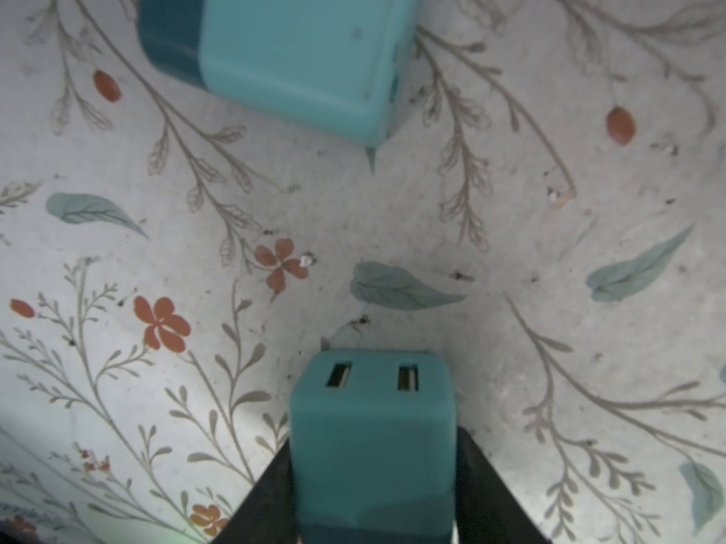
Give the depth of the teal plug seen at (370, 409) relative to the camera. Measure in meters. Digits only.
=> 0.070
The point at (50, 23) is how far from the camera? Measure in meters. Digits only.
=> 0.082
What depth does the camera see the point at (254, 332) at? Measure in meters. Digits only.
=> 0.097
Is the gap between the camera and the point at (273, 250) smaller than 0.05 metres?
=> No.
